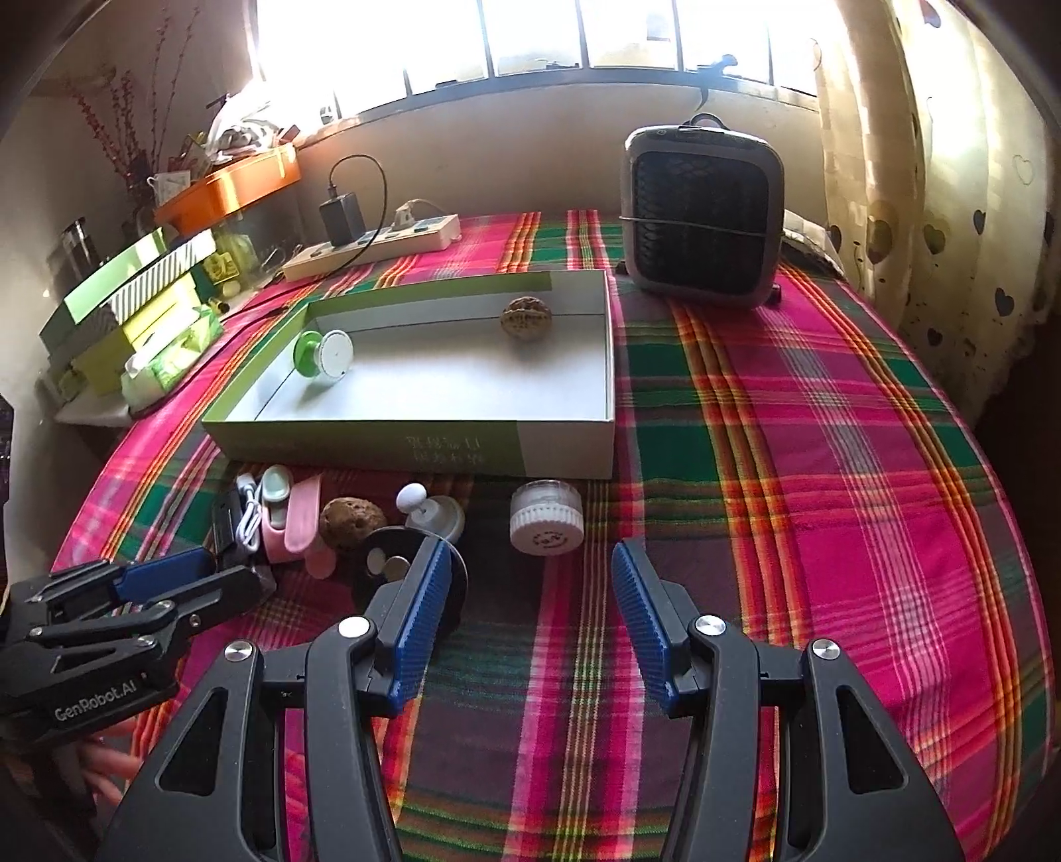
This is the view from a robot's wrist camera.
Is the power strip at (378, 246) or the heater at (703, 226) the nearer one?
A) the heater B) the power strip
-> A)
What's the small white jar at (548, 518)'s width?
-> 1.0 inches.
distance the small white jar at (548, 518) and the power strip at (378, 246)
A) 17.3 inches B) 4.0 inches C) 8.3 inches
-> A)
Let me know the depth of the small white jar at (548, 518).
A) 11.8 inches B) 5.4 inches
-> B)
